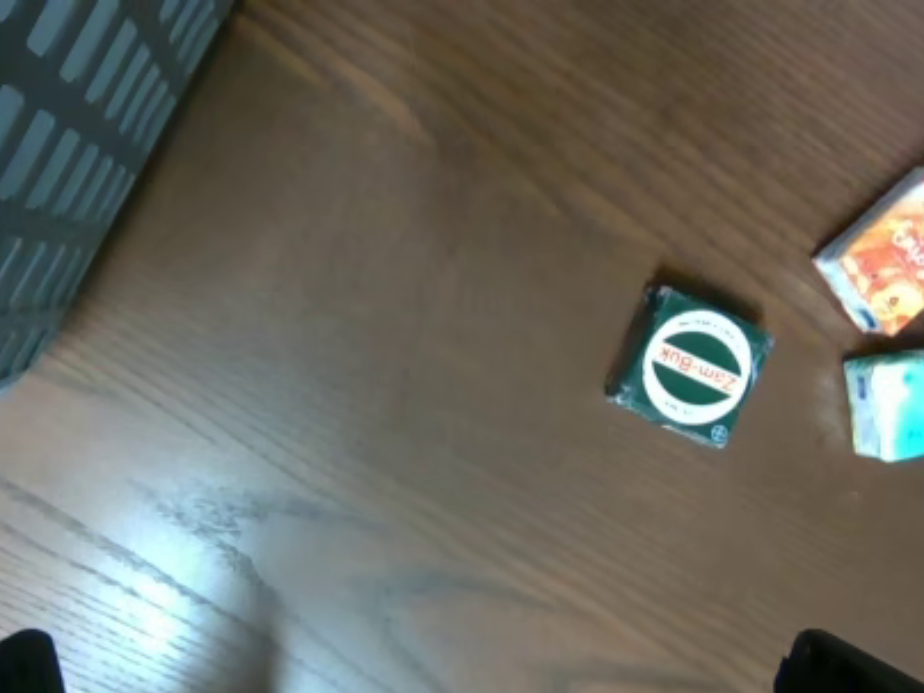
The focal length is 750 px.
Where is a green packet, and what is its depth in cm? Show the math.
Pixel: (691, 362)
Endpoints: (630, 341), (748, 392)
Size in pixels = √((748 - 630)² + (392 - 341)²) = 129 px
Real size ≈ 6.4 cm
Distance = focal length × real size / size in pixels = 750 × 6.4 / 129 = 37.2 cm
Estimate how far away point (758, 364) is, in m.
0.366
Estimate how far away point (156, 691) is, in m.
0.387
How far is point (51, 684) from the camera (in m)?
0.094
